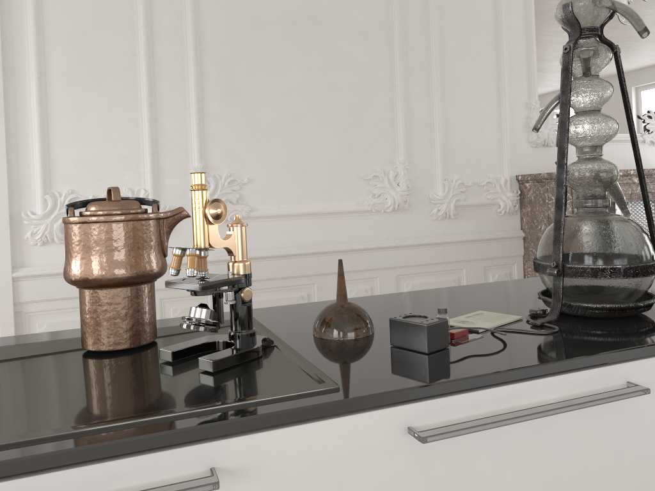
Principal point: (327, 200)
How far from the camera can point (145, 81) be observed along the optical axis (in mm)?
3376

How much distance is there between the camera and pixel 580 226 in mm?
1045

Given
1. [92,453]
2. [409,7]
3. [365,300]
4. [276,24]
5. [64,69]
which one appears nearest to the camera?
[92,453]

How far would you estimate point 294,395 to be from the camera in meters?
0.70

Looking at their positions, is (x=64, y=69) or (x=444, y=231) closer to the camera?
(x=64, y=69)

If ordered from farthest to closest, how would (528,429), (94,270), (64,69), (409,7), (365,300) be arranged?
(409,7) > (64,69) > (365,300) > (94,270) > (528,429)

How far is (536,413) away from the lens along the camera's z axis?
73 centimetres

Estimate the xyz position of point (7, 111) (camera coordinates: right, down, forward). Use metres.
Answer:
(-1.78, -0.49, 3.15)

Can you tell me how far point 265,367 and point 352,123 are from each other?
3.16 metres

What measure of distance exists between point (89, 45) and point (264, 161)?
48.6 inches

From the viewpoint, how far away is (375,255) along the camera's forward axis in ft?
12.8

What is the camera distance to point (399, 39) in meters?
3.98

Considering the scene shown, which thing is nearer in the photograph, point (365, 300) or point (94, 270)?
point (94, 270)

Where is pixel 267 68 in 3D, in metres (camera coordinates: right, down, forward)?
(-0.39, -0.85, 3.67)

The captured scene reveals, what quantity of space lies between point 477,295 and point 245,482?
0.83 m

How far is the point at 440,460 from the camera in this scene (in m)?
0.73

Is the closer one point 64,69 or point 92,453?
point 92,453

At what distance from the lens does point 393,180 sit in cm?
395

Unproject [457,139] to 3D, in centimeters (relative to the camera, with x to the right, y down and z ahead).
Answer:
(96, -45, 417)

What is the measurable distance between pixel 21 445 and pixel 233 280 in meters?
0.36

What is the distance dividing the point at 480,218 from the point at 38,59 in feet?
10.2

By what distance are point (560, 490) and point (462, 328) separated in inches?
10.1

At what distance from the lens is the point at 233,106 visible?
11.8 feet
